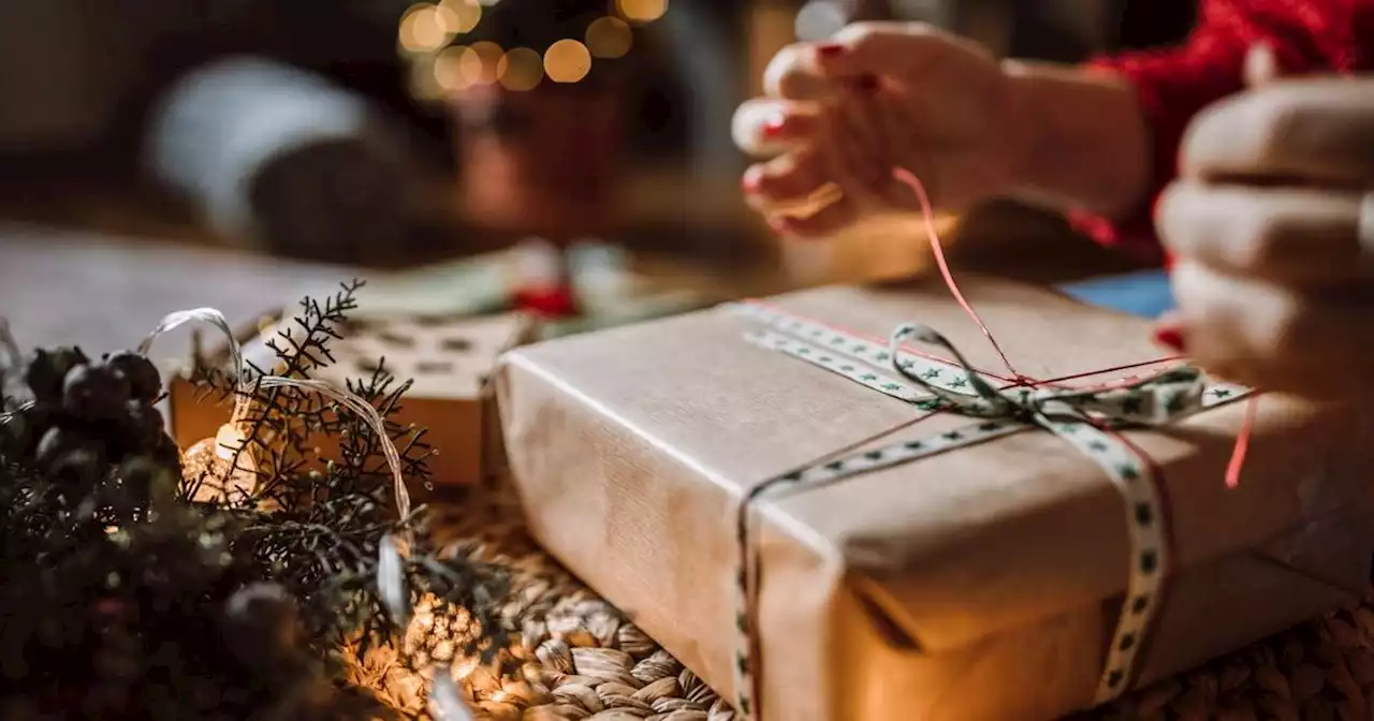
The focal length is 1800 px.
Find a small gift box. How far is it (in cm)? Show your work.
Location: (404, 357)
Endpoints: (171, 385), (486, 382)
Apparent span = sqrt((486 - 171)^2 + (385 - 382)^2) = 315 px
Real span ≈ 13.8 cm
Distance from the camera = focal length * real span / apparent span = 1800 * 13.8 / 315 = 78.9 cm
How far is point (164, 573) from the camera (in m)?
0.553
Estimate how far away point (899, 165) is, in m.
0.816
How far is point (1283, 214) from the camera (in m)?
0.570
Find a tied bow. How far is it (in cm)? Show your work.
Location: (1060, 400)
Endpoints: (892, 364), (1200, 408)
Apparent span = sqrt((1200 - 892)^2 + (408 - 364)^2) = 311 px
Real span ≈ 10.8 cm
Distance from the camera = focal length * real span / apparent span = 1800 * 10.8 / 311 = 62.5 cm
